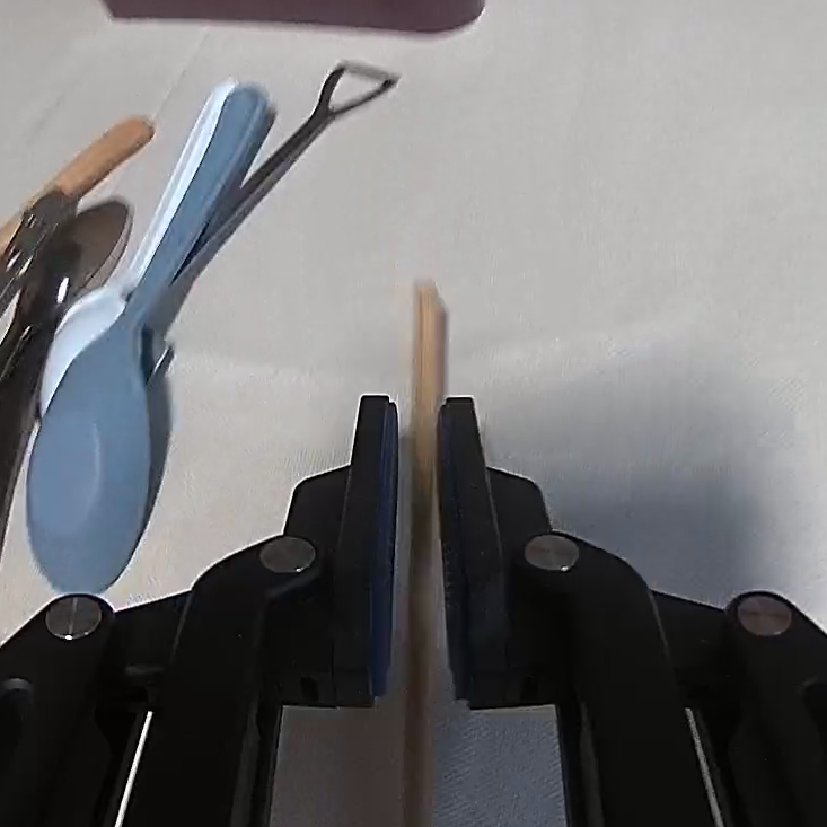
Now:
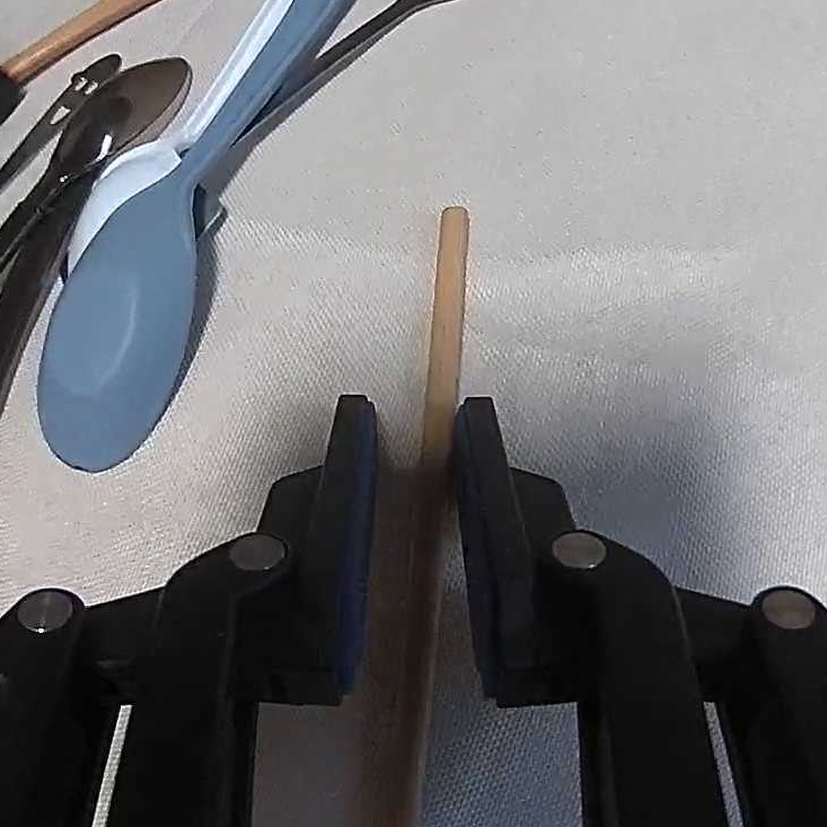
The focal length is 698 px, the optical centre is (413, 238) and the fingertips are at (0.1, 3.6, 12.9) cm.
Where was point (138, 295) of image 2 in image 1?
[100, 437]
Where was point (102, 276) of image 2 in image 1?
[69, 419]
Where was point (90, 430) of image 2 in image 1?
[77, 564]
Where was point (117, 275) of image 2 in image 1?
[82, 418]
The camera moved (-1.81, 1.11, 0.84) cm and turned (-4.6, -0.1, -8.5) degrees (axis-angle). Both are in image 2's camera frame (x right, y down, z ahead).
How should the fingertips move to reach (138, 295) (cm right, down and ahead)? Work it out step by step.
Match in image 1: (100, 437)
Lens distortion: too large to triangulate
Estimated depth ≈ 13.3 cm
Right of the camera ≈ -5.6 cm
Down from the camera ≈ 1.1 cm
From the fingertips = (right, down, depth) - fingertips = (-5.6, 1.1, 13.3) - (0.1, 3.6, 12.9) = (-5.7, -2.5, 0.4) cm
Is that point where the fingertips would close? no
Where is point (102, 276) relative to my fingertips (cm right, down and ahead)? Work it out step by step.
Match in image 1: (69, 419)
Lens distortion: too large to triangulate
Estimated depth ≈ 13.5 cm
Right of the camera ≈ -6.5 cm
Down from the camera ≈ 0.8 cm
From the fingertips = (right, down, depth) - fingertips = (-6.5, 0.8, 13.5) - (0.1, 3.6, 12.9) = (-6.6, -2.8, 0.6) cm
Is that point where the fingertips would close? no
